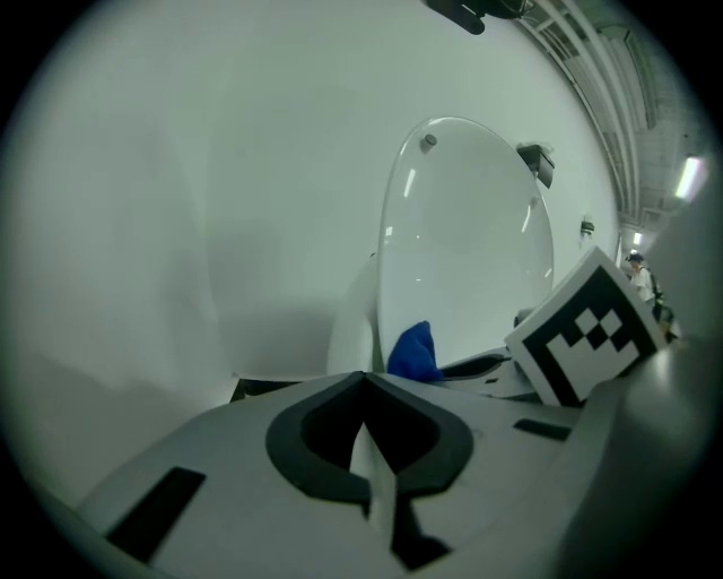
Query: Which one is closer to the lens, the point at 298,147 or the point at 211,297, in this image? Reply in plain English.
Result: Should be the point at 298,147.
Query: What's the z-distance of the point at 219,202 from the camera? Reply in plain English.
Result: Maybe 336 mm.
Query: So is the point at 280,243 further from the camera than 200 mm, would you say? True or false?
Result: true
